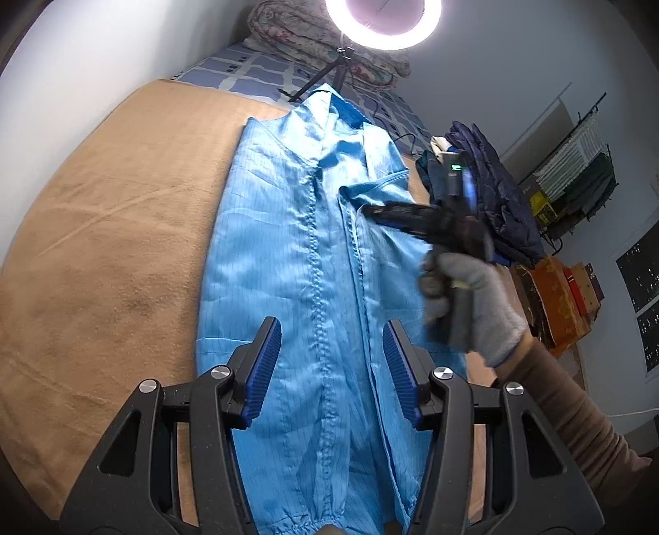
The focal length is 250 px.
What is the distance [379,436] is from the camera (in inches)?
7.63

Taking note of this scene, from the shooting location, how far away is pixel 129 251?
0.19m

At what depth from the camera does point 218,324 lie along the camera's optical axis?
0.18m

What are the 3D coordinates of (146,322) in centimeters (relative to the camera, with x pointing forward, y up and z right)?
(17.0, -5.1, -15.9)

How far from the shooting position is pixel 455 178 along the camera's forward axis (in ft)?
0.62

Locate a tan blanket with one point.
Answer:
(107, 231)

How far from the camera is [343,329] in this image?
248mm

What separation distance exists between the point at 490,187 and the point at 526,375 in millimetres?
374

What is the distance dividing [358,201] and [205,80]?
50.0 centimetres

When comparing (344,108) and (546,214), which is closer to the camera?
(344,108)

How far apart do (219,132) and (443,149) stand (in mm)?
498

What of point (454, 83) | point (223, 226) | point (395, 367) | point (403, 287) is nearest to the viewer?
point (395, 367)

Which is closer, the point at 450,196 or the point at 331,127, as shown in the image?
the point at 450,196

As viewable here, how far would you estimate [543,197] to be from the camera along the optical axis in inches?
66.68

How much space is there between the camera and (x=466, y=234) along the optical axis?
0.18m

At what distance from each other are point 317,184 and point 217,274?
201 millimetres

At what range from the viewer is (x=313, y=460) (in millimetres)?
166

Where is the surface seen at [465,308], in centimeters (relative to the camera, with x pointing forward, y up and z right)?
(19.1, -3.9, 11.4)
